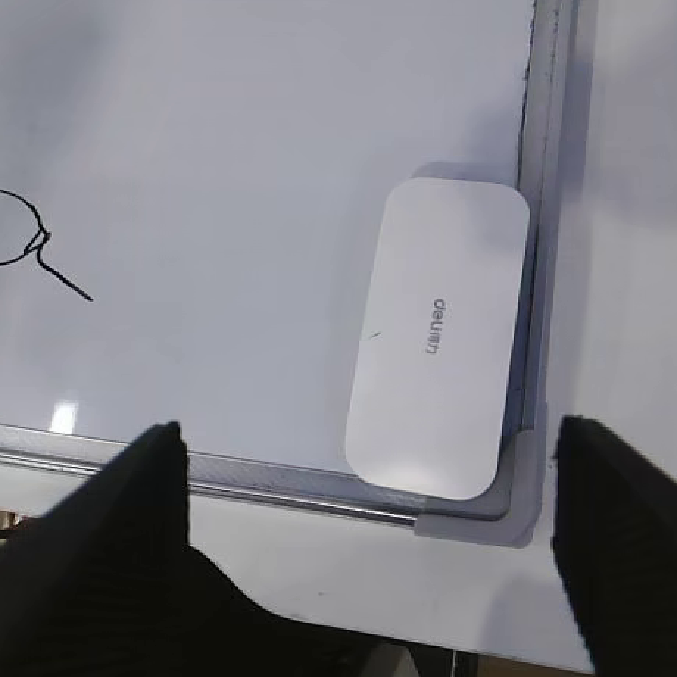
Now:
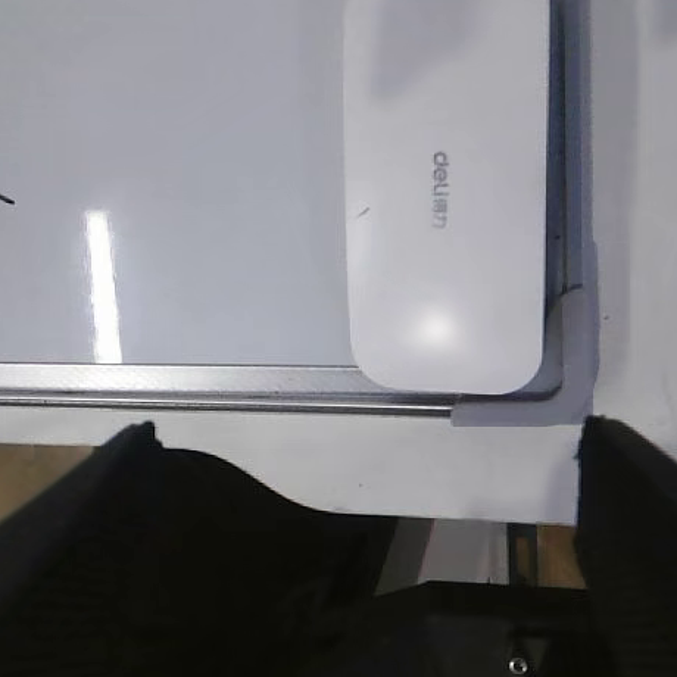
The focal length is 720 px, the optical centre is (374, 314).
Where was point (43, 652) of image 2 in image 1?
on the gripper
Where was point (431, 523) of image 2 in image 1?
[379, 640]
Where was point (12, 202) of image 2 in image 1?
[91, 299]
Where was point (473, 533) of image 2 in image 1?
[415, 656]
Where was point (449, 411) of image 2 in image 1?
[413, 521]
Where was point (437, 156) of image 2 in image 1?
[437, 301]
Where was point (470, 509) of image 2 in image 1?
[416, 628]
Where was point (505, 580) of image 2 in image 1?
out of view
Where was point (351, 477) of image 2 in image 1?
[314, 582]
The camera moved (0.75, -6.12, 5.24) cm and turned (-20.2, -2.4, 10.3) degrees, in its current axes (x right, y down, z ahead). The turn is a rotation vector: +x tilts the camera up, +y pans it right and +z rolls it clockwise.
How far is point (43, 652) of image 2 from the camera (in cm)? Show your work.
Match in image 1: it moves with the camera, so can't triangulate
Depth ≈ 8.1 cm
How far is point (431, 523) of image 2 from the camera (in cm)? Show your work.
Match in image 1: (379, 640)
Lens distortion: small
Without the rotation = (379, 640) rotated by (20.2, 2.4, -10.3) degrees = (439, 360)
Parallax in y = 360 - 523 = -163 px
Pixels from centre = 360 - 314 = 46 px
Depth = (focal length × move down - pixels from centre × move ahead) / parallax = (720 × (-6.12) - 46 × 5.24) / (-163) = (-4406.4 - 241.04) / (-163) = -4647.44 / (-163) = 28.5 cm
